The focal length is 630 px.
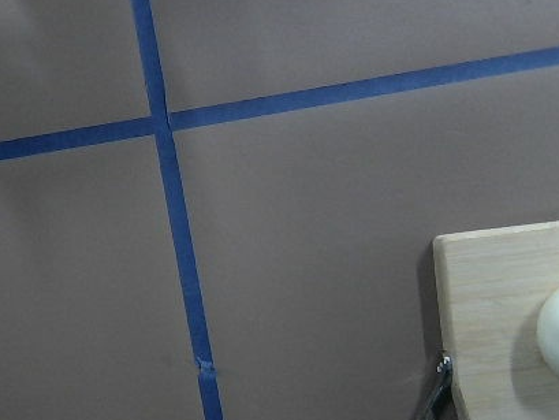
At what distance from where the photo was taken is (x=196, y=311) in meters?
0.346

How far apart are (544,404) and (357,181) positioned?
0.504 ft

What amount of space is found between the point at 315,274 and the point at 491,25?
0.166 m

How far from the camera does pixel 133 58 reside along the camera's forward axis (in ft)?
1.130

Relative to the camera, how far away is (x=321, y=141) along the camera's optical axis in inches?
13.83

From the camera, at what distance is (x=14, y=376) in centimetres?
33.8

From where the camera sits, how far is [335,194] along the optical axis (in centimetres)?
35.2

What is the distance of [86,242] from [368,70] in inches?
7.11

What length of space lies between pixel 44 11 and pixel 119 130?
0.248 ft

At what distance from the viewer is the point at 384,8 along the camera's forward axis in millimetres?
354

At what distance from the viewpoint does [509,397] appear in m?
0.340

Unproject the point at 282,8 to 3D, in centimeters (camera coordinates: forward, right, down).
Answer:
(35.0, 0.1, -10.9)

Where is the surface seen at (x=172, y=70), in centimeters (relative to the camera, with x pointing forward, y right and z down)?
(34.6, -5.8, -7.6)

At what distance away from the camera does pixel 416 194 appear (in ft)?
1.163

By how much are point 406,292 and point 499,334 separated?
0.170 feet

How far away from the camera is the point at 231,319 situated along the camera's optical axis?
1.139ft

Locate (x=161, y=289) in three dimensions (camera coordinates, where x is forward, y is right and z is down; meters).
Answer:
(0.345, -0.065, 0.044)

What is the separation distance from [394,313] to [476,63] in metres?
0.144
